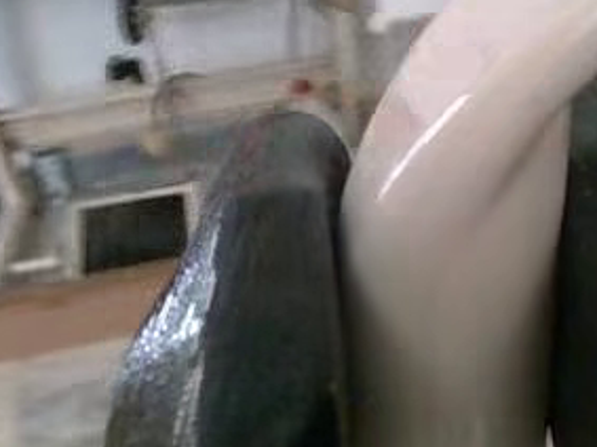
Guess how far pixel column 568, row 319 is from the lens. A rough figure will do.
7 cm

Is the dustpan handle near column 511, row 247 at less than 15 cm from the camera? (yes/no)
Yes

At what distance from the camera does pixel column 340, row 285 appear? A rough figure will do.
8 cm

